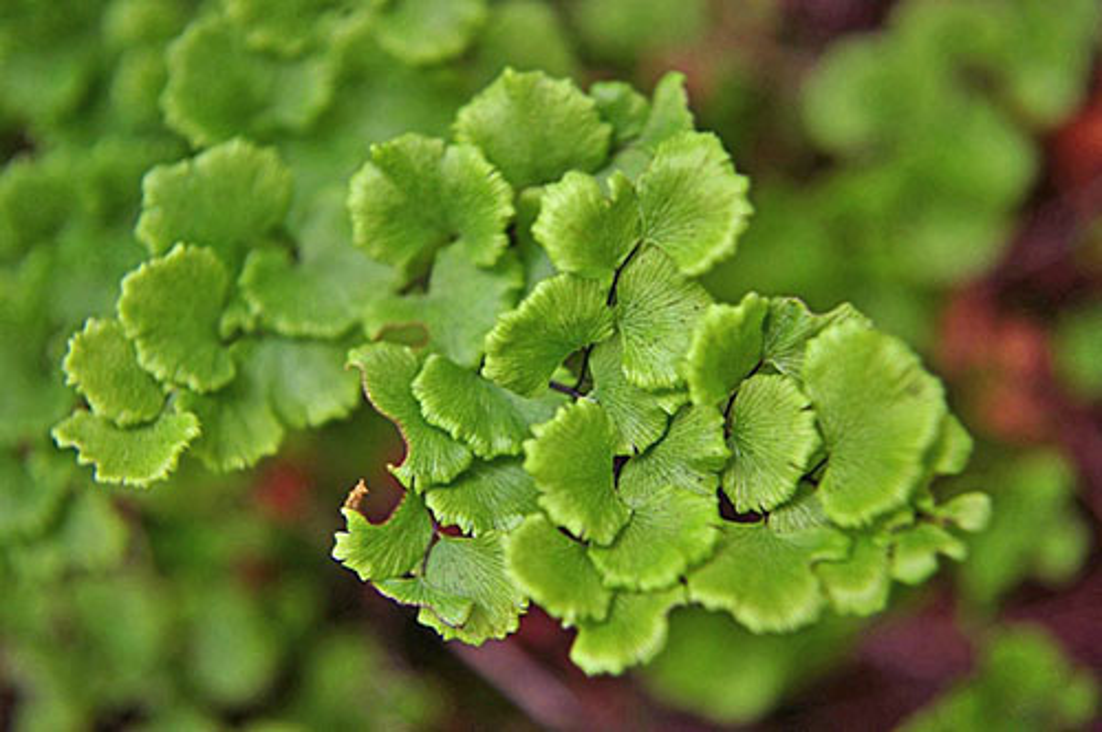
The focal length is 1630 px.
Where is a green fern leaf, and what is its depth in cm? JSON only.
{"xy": [578, 472], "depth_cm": 13.1}
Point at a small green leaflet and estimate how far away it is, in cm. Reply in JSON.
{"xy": [869, 420], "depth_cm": 12.7}
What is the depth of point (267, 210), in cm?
15.9
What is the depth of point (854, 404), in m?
0.128
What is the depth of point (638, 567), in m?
0.128
